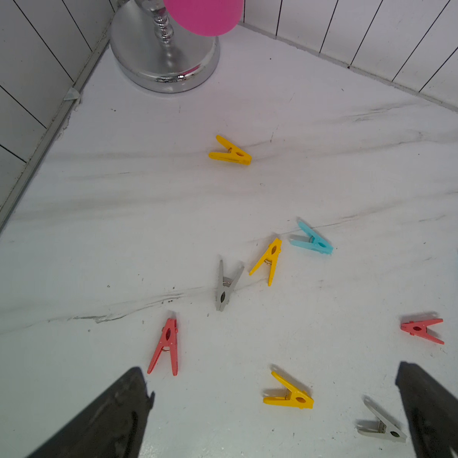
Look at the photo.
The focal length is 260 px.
Q: If the red clothespin at (168, 339) stays put, which way does the yellow clothespin at (270, 256) go to reach it, right or left?
A: left
Q: Going from the yellow clothespin at (270, 256) to the yellow clip at (303, 401), what are the camera-frame left/right, up/down and forward/back distances? (Unit: cm) Use signs: + is right and up and forward.
A: [+3.7, -15.2, -2.9]
Q: With respect to the picture, does the yellow clothespin at (270, 256) head down or up to reach the red clothespin at (168, 339)?
A: down
